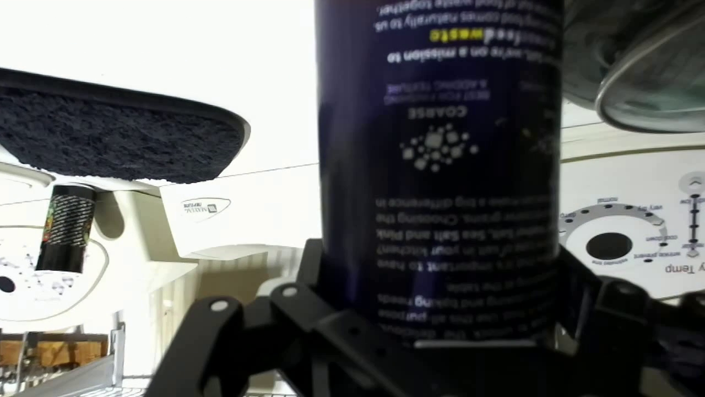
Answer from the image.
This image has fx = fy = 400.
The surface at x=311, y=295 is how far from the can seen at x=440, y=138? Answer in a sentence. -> It comes to 0.056 m.
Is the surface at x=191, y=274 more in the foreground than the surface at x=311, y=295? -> No
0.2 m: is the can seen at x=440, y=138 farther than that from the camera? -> No
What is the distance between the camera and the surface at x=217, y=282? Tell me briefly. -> Looks like 0.840 m.
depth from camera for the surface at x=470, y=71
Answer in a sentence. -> I'd estimate 0.105 m.
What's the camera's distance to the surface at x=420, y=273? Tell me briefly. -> 0.110 m or so.
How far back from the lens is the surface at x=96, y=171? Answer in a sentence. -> Its depth is about 0.353 m.
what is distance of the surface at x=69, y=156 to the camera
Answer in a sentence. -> It's 0.314 m away.
